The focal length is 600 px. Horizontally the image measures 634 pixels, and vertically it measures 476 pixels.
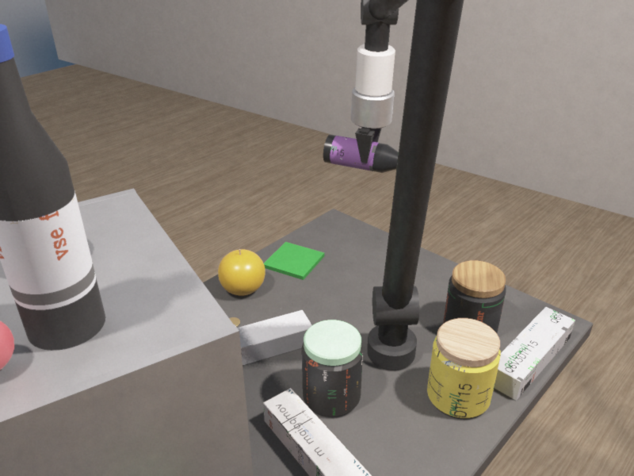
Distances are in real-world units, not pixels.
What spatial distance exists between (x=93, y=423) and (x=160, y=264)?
6.27 inches

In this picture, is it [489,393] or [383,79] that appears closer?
[489,393]

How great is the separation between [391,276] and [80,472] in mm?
455

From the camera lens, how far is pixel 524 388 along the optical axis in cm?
84.5

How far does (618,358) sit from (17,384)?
218.7cm

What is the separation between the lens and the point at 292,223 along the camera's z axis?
2955 mm

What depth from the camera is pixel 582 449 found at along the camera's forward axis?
183.7 cm

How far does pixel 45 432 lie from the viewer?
42.7cm

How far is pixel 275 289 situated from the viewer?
3.454 ft

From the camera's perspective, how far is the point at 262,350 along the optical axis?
2.944 feet

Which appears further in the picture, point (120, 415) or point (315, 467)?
point (315, 467)

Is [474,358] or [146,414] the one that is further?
[474,358]

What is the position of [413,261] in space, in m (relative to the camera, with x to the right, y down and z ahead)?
(0.123, 0.030, 0.774)

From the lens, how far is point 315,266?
3.633ft

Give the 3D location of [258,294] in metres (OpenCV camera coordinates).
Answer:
(-0.100, 0.098, 1.040)

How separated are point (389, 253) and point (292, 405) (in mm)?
234

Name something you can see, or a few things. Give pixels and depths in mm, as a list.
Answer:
- bottle [351, 155]: 1188 mm
- box [273, 336]: 899 mm
- tile [294, 260]: 1112 mm
- jar [464, 367]: 763 mm

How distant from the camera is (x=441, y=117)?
2.052 ft
